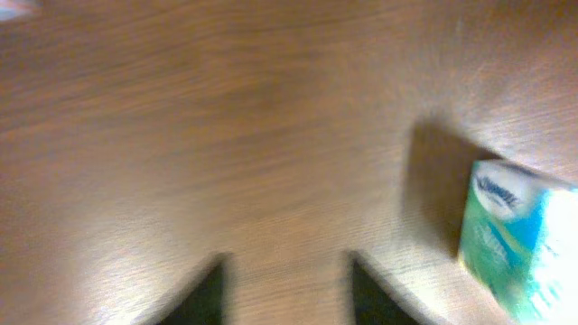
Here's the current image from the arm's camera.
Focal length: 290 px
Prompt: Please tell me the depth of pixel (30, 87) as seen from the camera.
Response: 15.1cm from the camera.

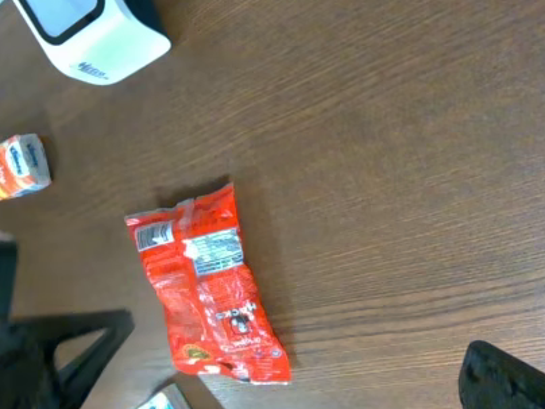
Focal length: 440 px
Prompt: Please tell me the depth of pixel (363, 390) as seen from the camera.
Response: 34.8cm from the camera.

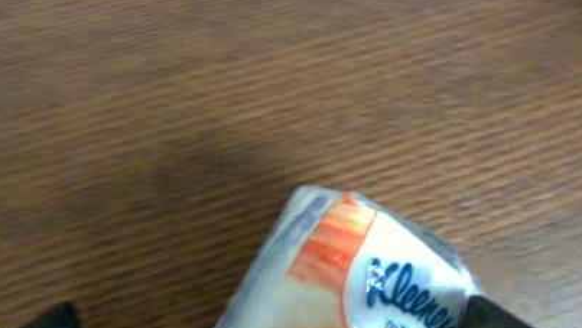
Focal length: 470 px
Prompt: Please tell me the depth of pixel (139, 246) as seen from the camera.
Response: 11.3cm from the camera.

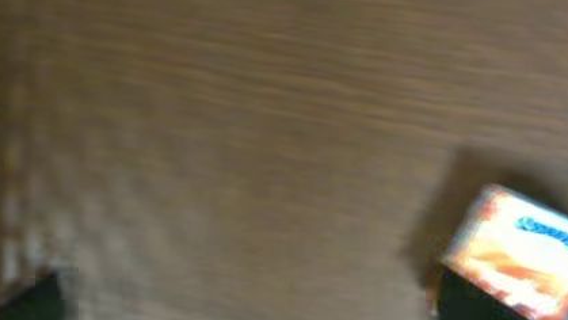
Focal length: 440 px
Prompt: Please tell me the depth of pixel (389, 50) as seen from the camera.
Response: 24.3cm from the camera.

